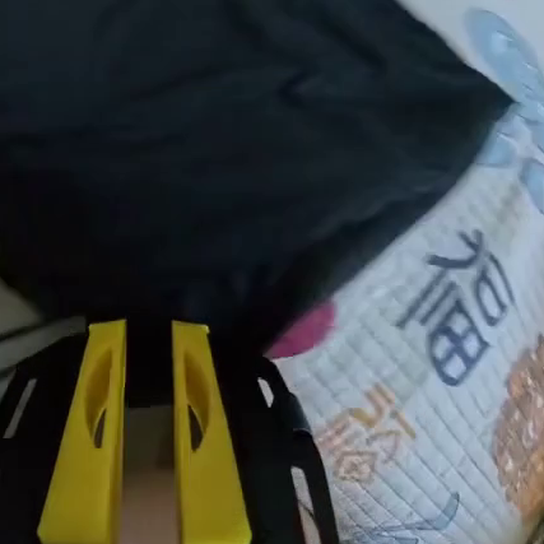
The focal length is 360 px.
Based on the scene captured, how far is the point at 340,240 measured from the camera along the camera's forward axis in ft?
0.630

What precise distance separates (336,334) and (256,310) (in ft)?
0.149

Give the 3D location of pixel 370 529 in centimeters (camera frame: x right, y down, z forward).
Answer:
(7.9, 16.4, 20.3)

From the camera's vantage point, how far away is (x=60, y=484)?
5.1cm

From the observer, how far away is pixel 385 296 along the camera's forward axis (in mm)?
201

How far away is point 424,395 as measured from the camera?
0.200 metres

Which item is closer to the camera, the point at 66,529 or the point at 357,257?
the point at 66,529

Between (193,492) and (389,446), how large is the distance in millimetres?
172

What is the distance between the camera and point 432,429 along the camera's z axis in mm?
201

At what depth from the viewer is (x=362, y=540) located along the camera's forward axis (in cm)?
20.5

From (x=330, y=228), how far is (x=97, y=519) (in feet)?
0.558

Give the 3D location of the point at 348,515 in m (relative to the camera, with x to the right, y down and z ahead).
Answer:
(0.060, 0.149, 0.199)

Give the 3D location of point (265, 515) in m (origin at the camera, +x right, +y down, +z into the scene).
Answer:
(0.002, 0.046, 0.059)

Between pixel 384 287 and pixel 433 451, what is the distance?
0.107m

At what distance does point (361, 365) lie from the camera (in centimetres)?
19.5

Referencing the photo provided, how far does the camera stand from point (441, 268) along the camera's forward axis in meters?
0.208

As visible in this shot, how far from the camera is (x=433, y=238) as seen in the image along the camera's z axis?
0.209 meters

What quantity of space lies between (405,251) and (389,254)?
0.036 feet

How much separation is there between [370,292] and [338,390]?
5.5cm
